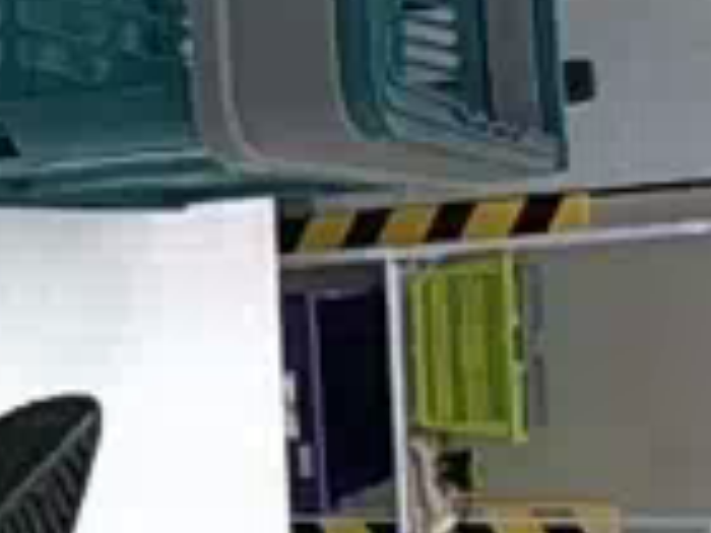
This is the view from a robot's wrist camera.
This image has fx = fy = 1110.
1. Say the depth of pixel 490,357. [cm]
Roughly 203.0 cm from the viewpoint.
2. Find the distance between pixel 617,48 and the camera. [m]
Looks like 2.311 m.
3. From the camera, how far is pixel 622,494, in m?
It's 2.266 m away.
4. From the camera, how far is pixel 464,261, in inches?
Its depth is about 82.2 in.
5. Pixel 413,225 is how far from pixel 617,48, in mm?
They're about 590 mm apart.
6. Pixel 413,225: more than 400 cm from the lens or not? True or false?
false
